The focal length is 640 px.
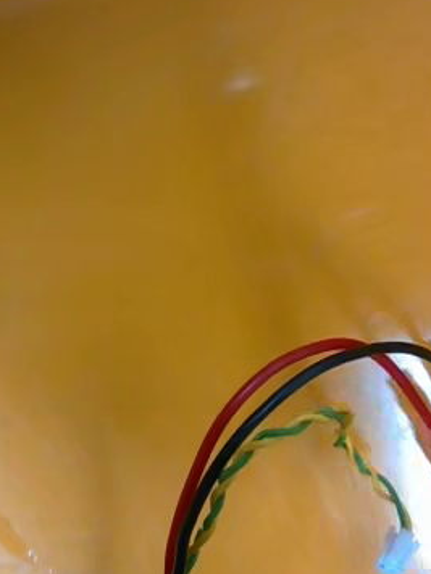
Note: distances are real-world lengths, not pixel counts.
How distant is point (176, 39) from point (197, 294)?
0.048m

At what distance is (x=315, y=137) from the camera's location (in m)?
0.120

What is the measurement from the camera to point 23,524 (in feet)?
0.466

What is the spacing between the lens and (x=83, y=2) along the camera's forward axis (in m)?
0.114

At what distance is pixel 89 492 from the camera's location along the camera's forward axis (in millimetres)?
139

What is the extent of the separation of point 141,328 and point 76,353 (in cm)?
1.5

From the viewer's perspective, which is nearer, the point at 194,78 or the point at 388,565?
the point at 194,78

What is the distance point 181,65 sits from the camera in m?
0.116

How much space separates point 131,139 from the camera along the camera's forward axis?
12.0 cm

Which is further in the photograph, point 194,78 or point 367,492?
point 367,492

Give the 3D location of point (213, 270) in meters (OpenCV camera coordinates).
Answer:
(0.000, -0.003, 0.126)

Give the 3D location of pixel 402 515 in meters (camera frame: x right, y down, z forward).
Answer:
(0.041, 0.050, 0.140)

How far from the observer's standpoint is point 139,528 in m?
0.141

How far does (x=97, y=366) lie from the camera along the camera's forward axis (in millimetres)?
131

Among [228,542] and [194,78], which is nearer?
[194,78]

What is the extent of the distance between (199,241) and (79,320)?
29 mm

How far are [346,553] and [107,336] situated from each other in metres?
0.073

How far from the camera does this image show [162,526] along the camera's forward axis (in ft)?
0.464

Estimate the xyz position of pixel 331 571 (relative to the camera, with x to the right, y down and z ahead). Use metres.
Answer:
(0.026, 0.065, 0.144)

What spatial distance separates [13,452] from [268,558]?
0.205ft
